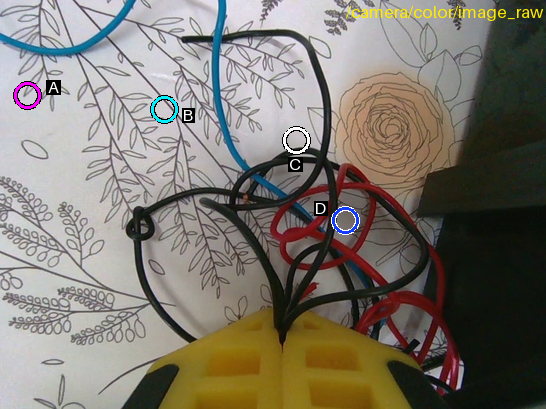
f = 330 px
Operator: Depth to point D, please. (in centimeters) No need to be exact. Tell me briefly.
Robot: The depth is 10 cm.
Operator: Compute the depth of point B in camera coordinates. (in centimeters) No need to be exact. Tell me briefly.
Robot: Estimated at 10 cm.
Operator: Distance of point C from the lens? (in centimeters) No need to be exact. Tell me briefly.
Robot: That's 10 cm.
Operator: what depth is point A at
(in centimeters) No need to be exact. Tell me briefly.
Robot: 9 cm or so.
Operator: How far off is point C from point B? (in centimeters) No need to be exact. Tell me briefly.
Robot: Somewhere around 4 cm.
